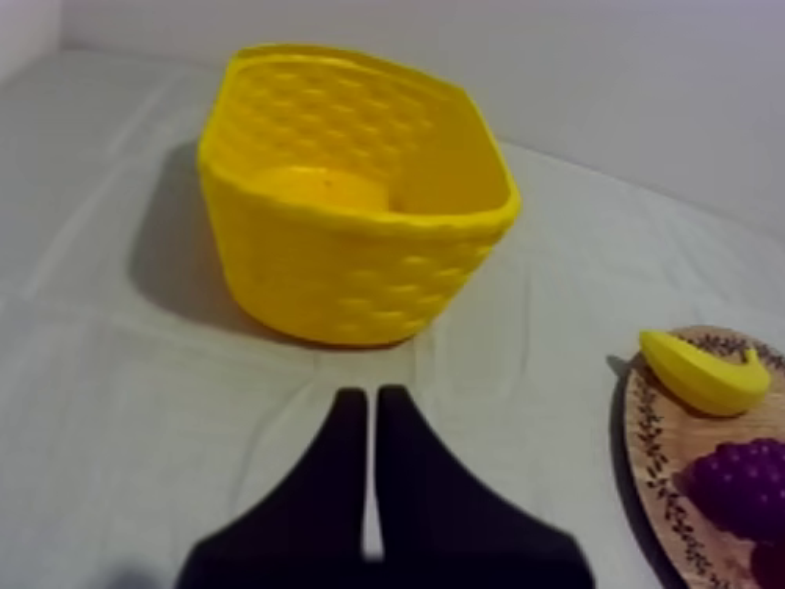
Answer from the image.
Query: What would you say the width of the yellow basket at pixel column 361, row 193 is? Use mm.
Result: Looks like 175 millimeters.
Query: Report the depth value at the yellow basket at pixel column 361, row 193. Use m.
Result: 0.519 meters.
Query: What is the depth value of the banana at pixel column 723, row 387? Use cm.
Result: It's 39.3 centimeters away.
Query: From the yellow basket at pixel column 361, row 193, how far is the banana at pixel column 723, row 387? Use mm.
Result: That's roughly 338 millimeters.
